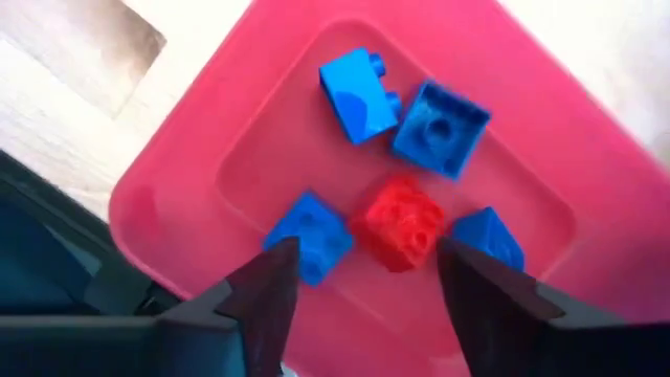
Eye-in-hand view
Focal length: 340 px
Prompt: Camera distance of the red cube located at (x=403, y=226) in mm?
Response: Approx. 145 mm.

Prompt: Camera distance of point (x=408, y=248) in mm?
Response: Approx. 145 mm.

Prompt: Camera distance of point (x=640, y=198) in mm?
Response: Approx. 169 mm.

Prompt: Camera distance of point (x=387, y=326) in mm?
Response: Approx. 180 mm.

